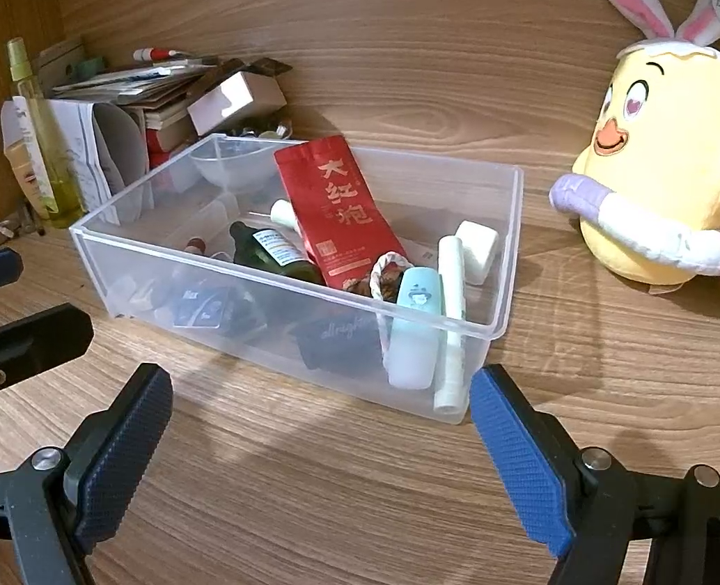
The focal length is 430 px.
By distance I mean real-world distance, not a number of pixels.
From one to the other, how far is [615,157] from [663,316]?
0.119 m

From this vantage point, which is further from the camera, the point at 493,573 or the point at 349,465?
the point at 349,465

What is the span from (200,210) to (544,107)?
32.3cm

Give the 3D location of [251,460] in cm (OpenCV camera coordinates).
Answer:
(-5.2, 8.5, 19.9)

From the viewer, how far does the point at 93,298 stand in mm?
299

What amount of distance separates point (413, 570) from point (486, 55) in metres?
0.383

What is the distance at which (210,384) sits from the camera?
0.236 metres

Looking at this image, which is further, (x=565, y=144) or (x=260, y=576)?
(x=565, y=144)

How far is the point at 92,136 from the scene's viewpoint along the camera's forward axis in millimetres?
316

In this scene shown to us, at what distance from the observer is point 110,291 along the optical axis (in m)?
0.265

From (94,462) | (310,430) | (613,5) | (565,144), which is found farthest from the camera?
(565,144)

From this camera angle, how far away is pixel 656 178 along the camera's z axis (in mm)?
209

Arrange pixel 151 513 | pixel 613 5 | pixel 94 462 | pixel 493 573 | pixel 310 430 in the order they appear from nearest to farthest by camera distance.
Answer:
pixel 94 462
pixel 493 573
pixel 151 513
pixel 310 430
pixel 613 5

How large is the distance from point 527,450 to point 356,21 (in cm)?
39.0

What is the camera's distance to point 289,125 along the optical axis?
0.406 meters

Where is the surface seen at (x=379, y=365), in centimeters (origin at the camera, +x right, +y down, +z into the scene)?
(0.9, 3.4, 19.9)

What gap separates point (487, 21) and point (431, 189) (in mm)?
172

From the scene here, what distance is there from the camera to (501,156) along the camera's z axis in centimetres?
38.8

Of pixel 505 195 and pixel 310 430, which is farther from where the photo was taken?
pixel 505 195

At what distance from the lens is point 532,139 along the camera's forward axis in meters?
0.366

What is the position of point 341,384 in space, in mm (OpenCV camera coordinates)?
(-9, 49, 224)

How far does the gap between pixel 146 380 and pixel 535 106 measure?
38.1 cm

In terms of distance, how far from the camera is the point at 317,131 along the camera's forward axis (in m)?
0.433
